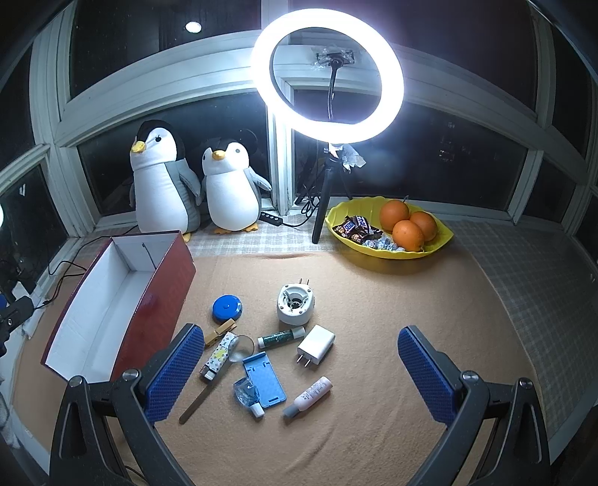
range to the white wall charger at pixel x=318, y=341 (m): 0.309
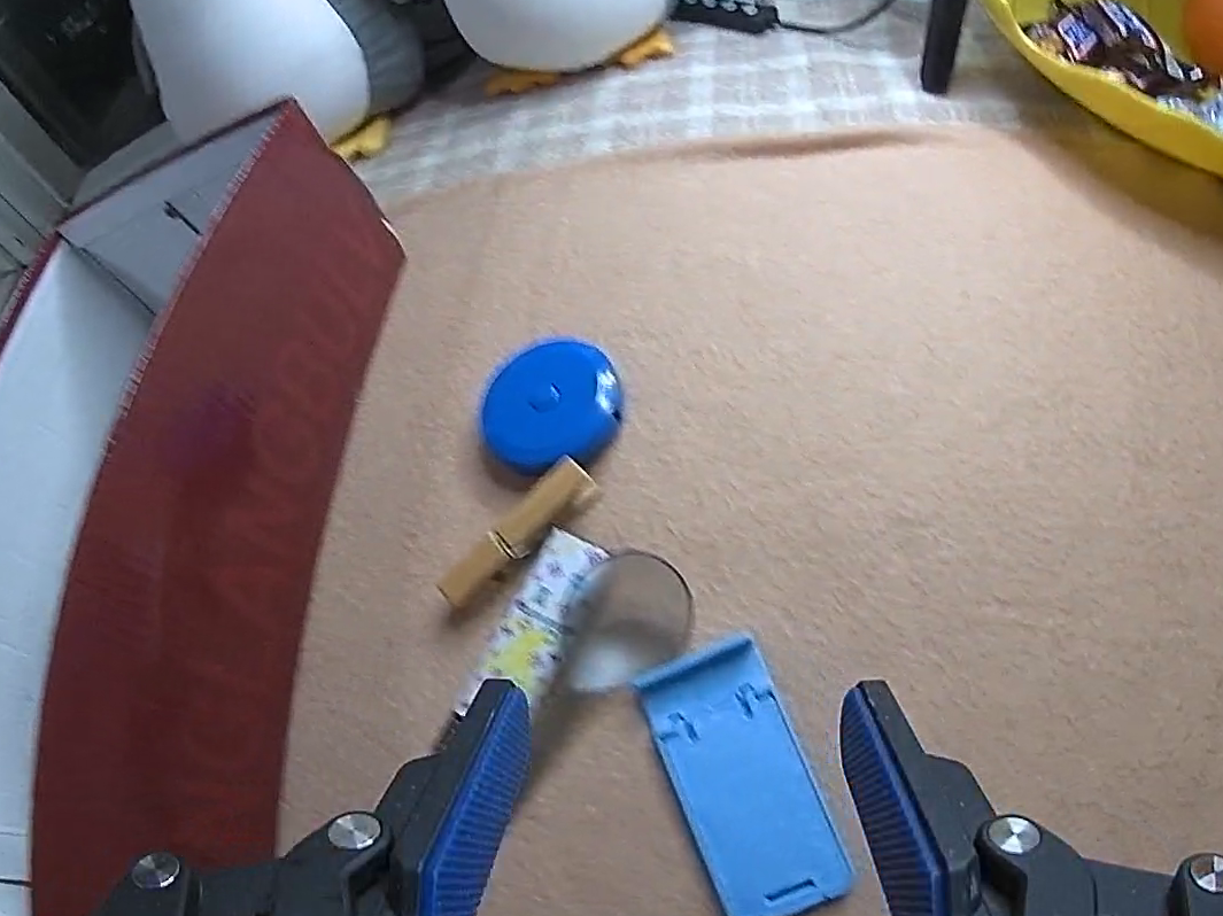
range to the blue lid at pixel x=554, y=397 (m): 0.232
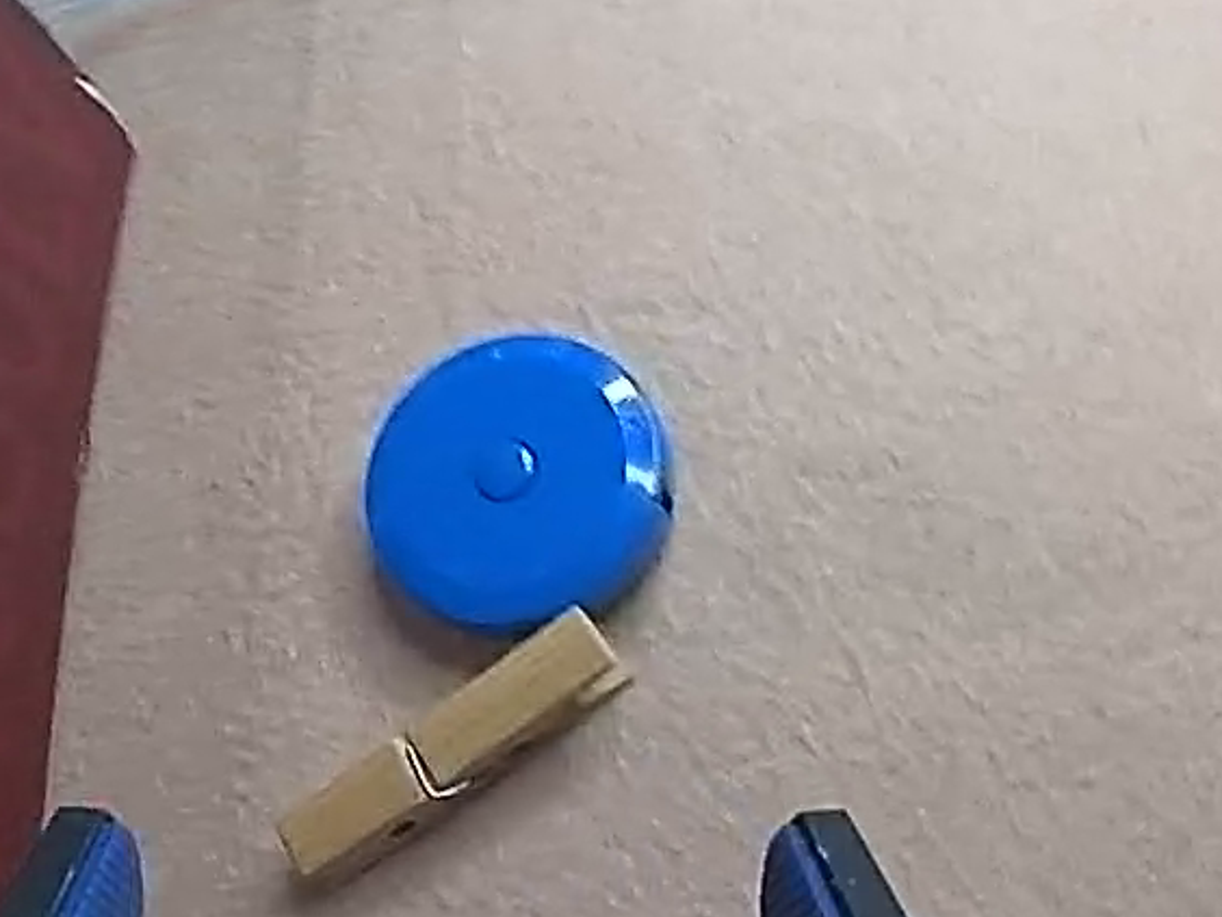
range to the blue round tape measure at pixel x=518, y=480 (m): 0.212
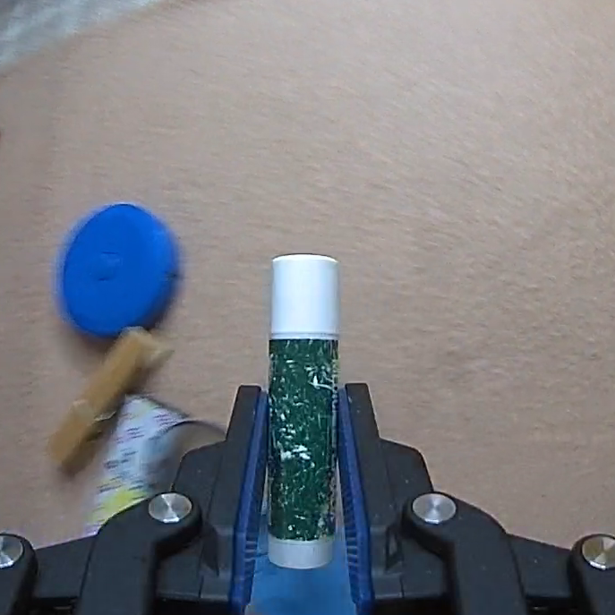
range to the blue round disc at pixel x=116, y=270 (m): 0.191
